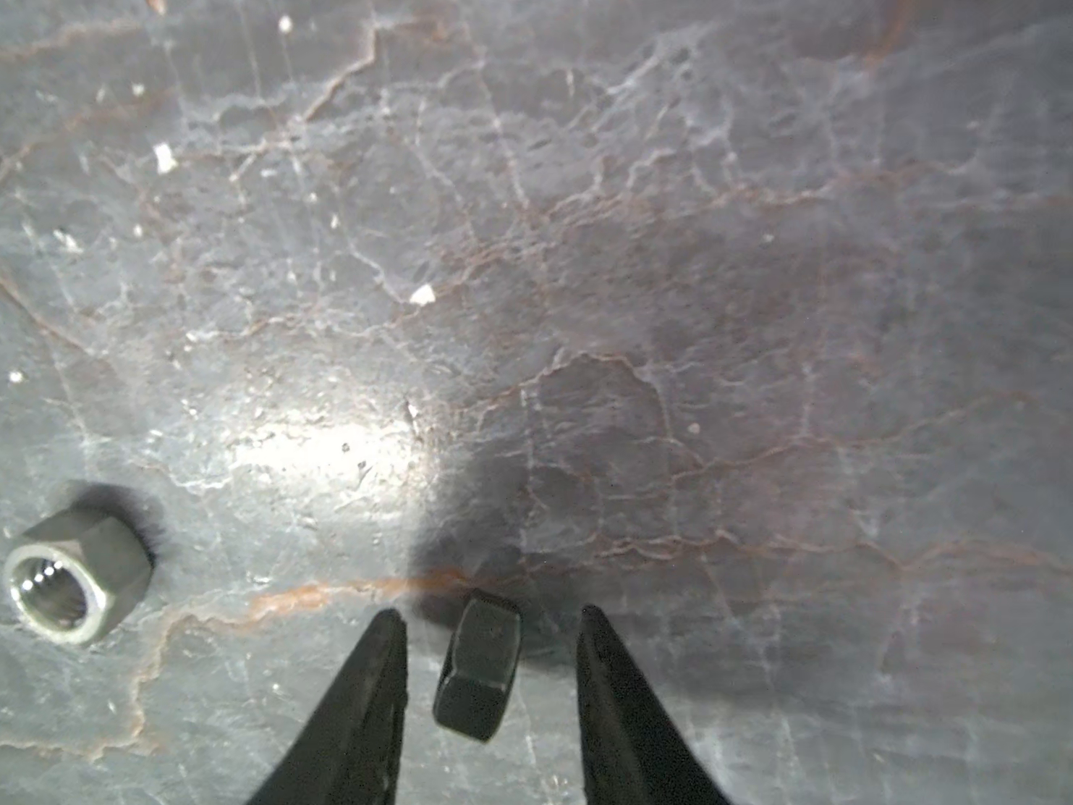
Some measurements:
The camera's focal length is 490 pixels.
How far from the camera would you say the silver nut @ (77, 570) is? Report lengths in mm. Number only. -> 98
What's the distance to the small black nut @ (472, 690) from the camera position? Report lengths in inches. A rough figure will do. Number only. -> 3
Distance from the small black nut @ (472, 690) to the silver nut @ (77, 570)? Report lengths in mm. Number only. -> 83
